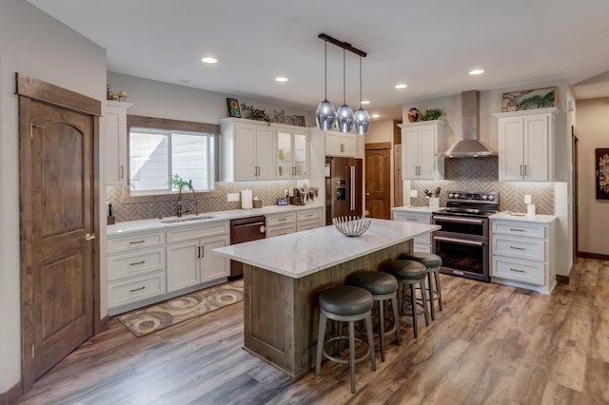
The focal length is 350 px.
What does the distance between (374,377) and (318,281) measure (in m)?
0.80

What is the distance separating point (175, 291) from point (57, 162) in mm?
2049

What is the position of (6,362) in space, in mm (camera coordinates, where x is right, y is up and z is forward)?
(-1968, -1058, 2330)

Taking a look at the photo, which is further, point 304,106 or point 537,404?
point 304,106

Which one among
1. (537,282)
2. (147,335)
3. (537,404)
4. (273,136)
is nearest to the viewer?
(537,404)

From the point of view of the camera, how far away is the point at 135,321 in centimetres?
359

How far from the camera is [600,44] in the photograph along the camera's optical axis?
341cm

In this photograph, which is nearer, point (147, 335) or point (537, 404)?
point (537, 404)

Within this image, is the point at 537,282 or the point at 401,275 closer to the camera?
the point at 401,275

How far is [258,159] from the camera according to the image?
5.43 m

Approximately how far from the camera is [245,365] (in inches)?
109

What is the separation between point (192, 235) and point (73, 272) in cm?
147

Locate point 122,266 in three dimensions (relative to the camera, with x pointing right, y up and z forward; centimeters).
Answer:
(-192, -68, 373)

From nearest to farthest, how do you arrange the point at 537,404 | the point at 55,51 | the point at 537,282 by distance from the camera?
the point at 537,404
the point at 55,51
the point at 537,282

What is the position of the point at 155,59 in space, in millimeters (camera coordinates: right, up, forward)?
(-1570, 1510, 3725)

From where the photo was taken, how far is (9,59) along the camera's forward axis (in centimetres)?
235

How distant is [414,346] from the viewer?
10.0 feet

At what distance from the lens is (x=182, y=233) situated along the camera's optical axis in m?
4.24

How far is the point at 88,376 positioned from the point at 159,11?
2.80 m

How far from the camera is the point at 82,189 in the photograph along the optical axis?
3.12m

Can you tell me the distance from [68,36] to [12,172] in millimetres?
1301

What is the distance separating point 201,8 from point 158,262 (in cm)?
272

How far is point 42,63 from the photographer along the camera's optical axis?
265 centimetres
